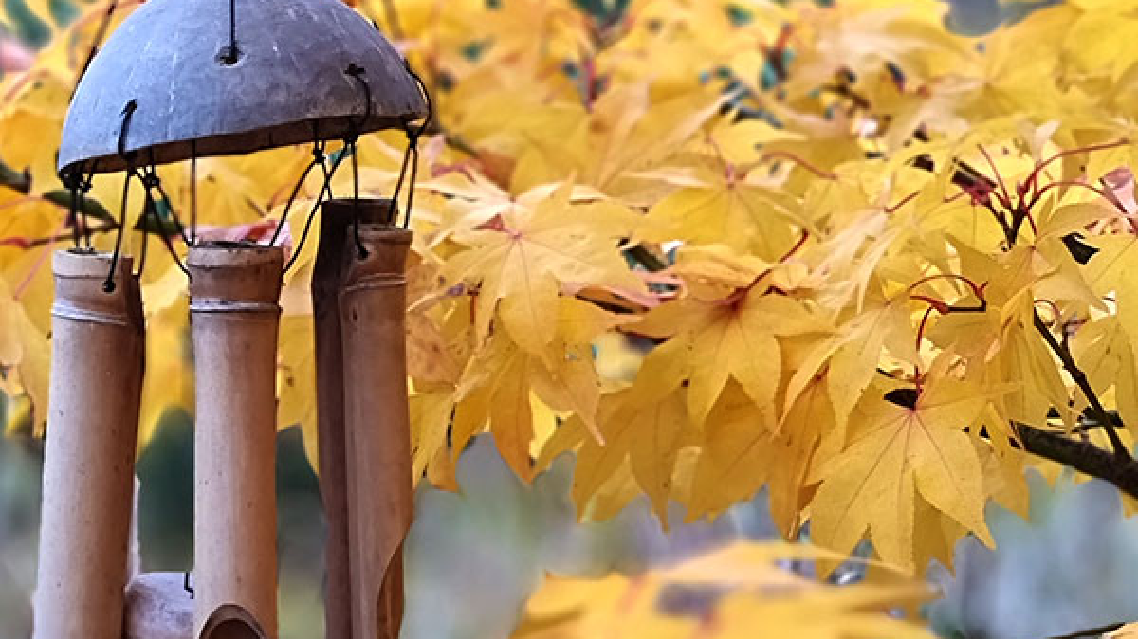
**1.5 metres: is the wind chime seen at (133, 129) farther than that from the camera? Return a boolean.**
False

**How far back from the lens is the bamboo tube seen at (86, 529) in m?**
0.917 metres.

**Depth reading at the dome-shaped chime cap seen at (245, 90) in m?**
0.893 metres.

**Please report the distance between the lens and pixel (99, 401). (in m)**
0.917 metres.

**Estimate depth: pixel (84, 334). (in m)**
0.918 metres.

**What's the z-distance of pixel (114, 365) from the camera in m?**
0.922 metres.

